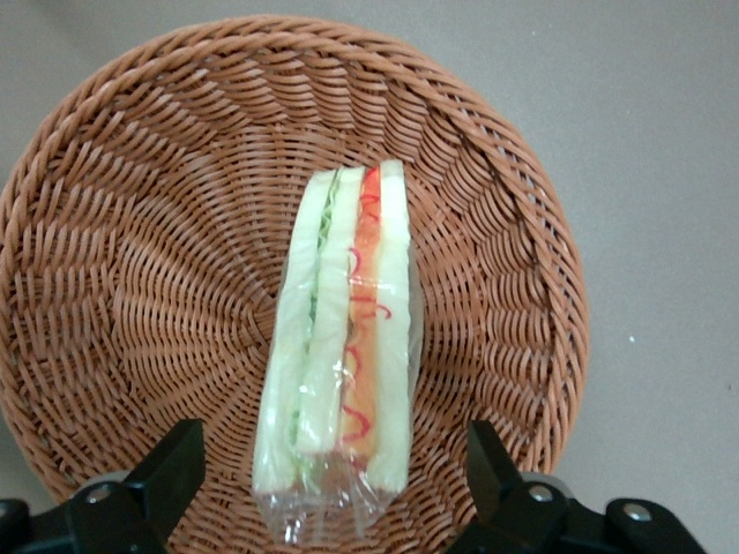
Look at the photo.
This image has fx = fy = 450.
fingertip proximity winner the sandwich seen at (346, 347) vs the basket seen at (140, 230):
the sandwich
